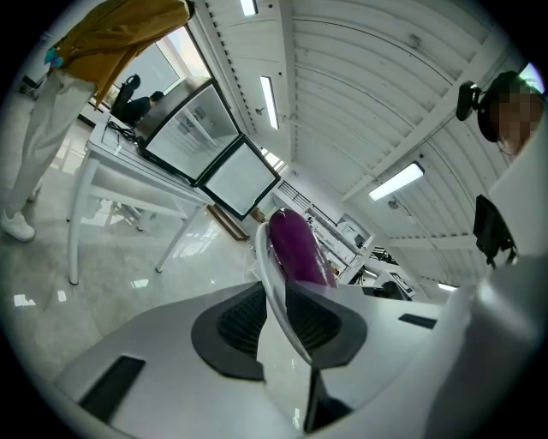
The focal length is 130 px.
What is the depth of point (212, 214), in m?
3.15
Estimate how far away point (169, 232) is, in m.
1.36
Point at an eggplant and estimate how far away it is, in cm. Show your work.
Position in the image: (296, 249)
Endpoints: (279, 262), (317, 243)
Size in the image = √((317 − 279)² + (262 − 243)²) = 42 px
Real size ≈ 4.1 cm
Depth = focal length × real size ÷ size in the image = 130 × 4.1 ÷ 42 = 12.7 cm
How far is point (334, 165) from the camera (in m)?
2.97
